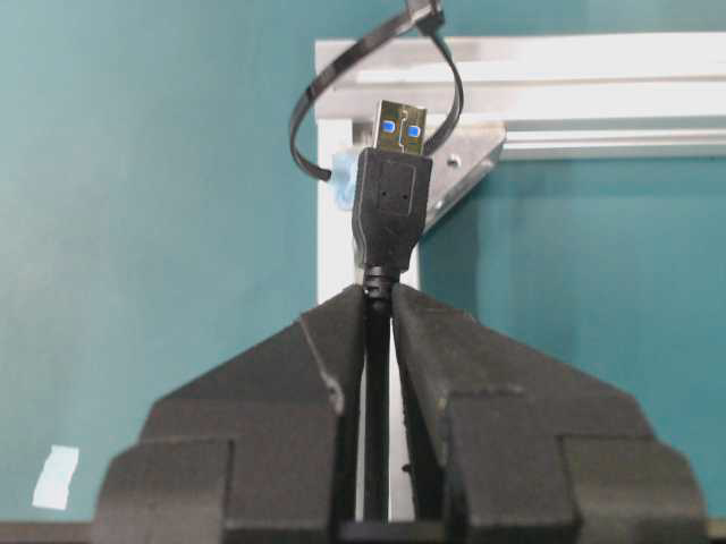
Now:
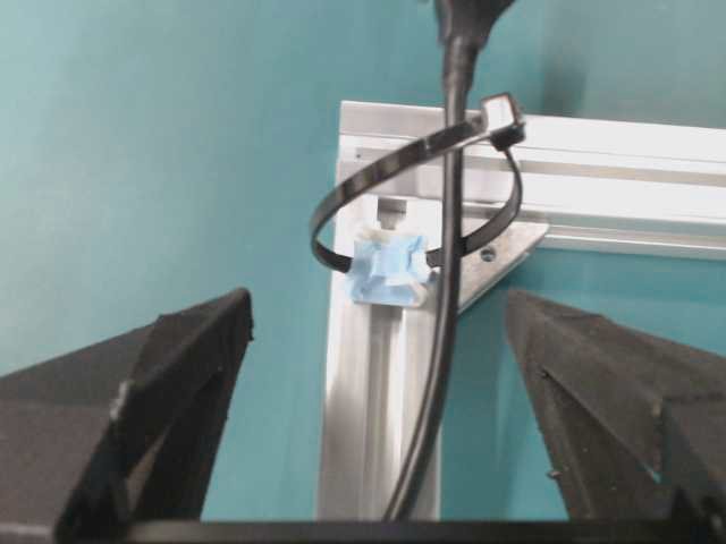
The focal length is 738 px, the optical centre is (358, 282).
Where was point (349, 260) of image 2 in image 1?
[330, 172]
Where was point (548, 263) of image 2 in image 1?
[514, 174]
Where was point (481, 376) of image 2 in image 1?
[461, 277]
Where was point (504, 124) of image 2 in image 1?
[424, 11]
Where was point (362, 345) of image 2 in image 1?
[347, 245]
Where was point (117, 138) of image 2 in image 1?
[125, 100]
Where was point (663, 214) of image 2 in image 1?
[607, 114]
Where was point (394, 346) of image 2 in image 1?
hidden
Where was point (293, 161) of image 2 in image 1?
[280, 106]
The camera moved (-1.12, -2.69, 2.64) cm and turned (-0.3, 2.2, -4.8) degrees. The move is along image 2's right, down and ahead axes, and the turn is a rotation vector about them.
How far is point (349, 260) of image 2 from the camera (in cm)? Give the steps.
Match in image 1: (330, 172)
Lens distortion: small
Corrected for the turn = (330, 172) rotated by (0.3, -2.2, 4.8) degrees = (311, 165)
Shift in y = 165 - 260 = -95 px
Pixels from centre = 165 - 282 = -117 px
Depth = (focal length * move down - pixels from centre * move ahead) / shift = (738 * (-2.69) - (-117) * 2.64) / (-95) = (-1985.22 - (-308.88)) / (-95) = -1676.34 / (-95) = 17.6 cm
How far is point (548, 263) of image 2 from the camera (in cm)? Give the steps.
Match in image 1: (514, 174)
Lens distortion: small
Corrected for the turn = (514, 174) rotated by (0.3, -2.2, 4.8) degrees = (493, 183)
Shift in y = 183 - 263 = -80 px
Pixels from centre = 183 - 282 = -99 px
Depth = (focal length * move down - pixels from centre * move ahead) / shift = (738 * (-2.69) - (-99) * 2.64) / (-80) = (-1985.22 - (-261.36)) / (-80) = -1723.86 / (-80) = 21.5 cm
